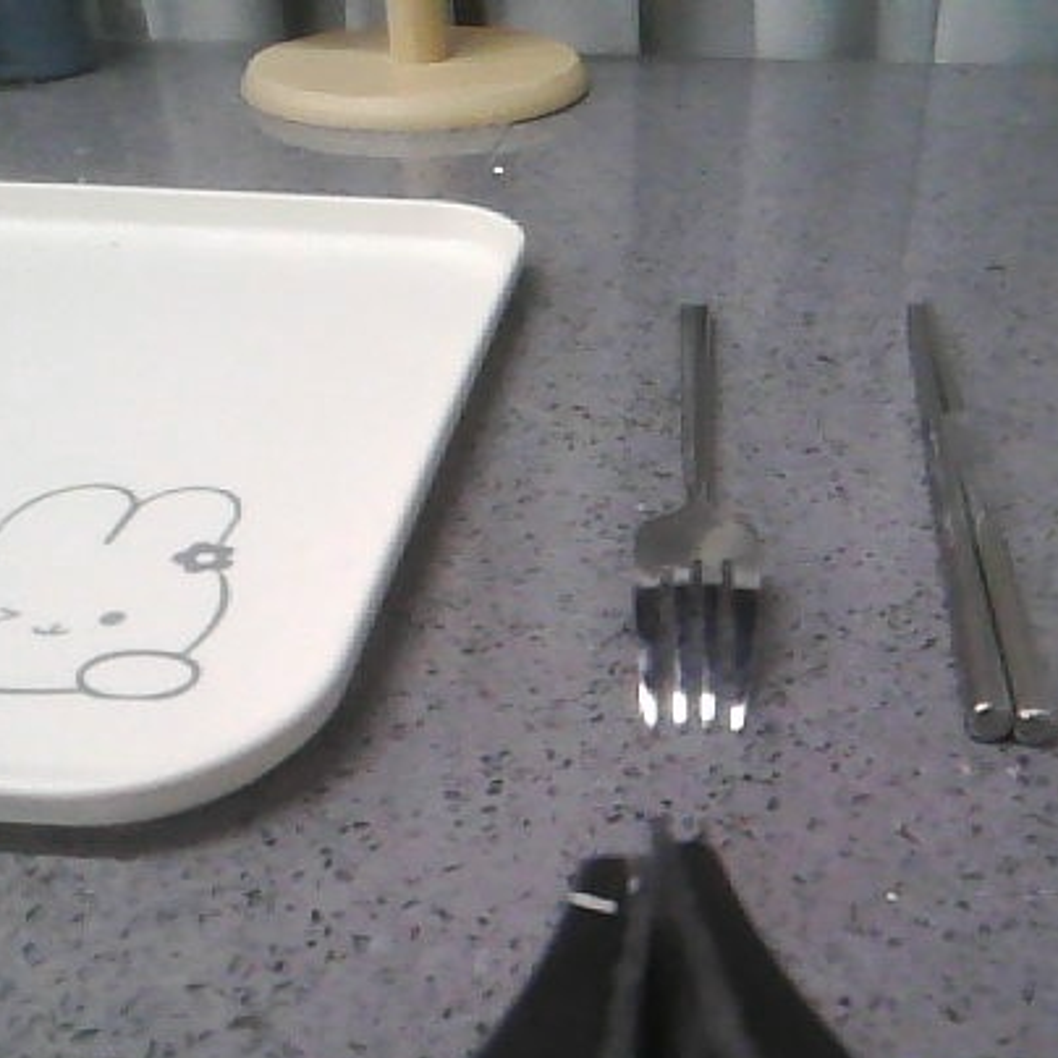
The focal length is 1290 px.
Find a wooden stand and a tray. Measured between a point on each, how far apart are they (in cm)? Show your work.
Wooden stand: at (415, 77), depth ~ 54.4 cm
Tray: at (129, 430), depth ~ 29.9 cm
Offset across the image ~ 18.1 cm
Depth offset = 54.4 - 29.9 = 24.5 cm
Total distance = sqrt(offset across the image**2 + depth offset**2) = sqrt(18.1**2 + 24.5**2) = 30.5 cm
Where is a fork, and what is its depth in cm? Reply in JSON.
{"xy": [695, 551], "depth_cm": 24.4}
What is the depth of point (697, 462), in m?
0.290
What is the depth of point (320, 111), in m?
0.520
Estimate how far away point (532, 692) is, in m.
0.223
